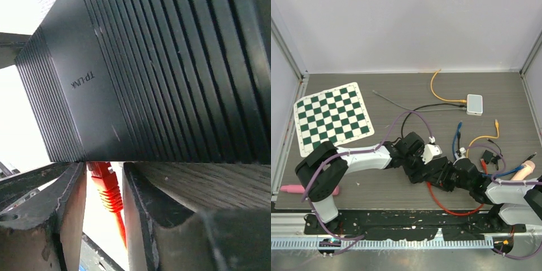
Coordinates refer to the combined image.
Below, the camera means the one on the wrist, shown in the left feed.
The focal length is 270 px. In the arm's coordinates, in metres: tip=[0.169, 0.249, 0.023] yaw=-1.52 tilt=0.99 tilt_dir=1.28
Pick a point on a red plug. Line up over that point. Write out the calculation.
Red plug: at (109, 195)
Where the gripper would land: (102, 167)
Error right in the image ≈ 0.008 m
Error up in the image ≈ -0.014 m
Image right, in the arm's axes = (cos(yaw), sin(yaw)) = (cos(-1.52), sin(-1.52)) = (0.051, -0.999)
Image up, in the arm's axes = (-sin(yaw), cos(yaw)) = (0.999, 0.051)
Move = error right · image right + error up · image up = 0.008 · (0.051, -0.999) + (-0.014) · (0.999, 0.051) = (-0.014, -0.009) m
New position = tip + move = (0.169, 0.249) + (-0.014, -0.009) = (0.155, 0.240) m
Length of the move = √((-0.014)² + (-0.009)²) = 0.017 m
Lined up before the move (within 0.02 m)? 0.017 < 0.02, so yes
